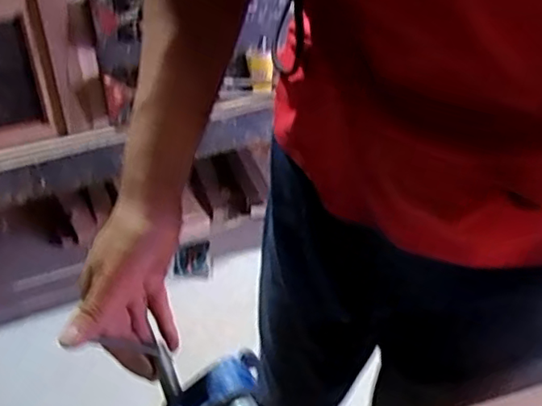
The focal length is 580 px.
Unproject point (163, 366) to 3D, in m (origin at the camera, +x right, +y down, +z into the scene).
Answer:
(-0.094, 0.143, 0.488)

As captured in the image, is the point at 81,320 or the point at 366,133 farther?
the point at 366,133

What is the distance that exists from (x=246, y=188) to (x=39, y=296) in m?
0.737

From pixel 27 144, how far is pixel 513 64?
4.536ft

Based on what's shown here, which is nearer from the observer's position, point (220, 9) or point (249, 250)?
point (220, 9)

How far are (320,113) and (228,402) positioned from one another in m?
0.255

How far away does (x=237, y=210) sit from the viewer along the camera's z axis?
188.5cm

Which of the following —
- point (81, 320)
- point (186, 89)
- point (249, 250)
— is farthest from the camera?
point (249, 250)

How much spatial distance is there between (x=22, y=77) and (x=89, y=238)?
0.561 m

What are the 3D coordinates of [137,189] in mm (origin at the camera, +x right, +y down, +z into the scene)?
(-104, -10, 445)

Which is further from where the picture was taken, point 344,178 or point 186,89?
point 344,178

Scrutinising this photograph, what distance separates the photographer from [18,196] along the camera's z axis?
1.391 meters

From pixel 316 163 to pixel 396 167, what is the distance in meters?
0.087

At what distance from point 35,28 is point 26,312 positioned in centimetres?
78.0

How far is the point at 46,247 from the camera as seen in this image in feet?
5.803

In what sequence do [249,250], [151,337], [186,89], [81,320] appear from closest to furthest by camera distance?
1. [81,320]
2. [186,89]
3. [151,337]
4. [249,250]

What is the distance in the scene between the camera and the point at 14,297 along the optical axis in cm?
161.7

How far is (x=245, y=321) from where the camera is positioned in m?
1.795

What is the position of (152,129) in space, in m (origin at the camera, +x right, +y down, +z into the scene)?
(-0.094, -0.057, 0.453)

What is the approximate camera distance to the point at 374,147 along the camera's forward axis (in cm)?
48.4

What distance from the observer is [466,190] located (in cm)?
44.9

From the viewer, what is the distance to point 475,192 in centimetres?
44.6

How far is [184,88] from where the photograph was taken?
0.465 meters
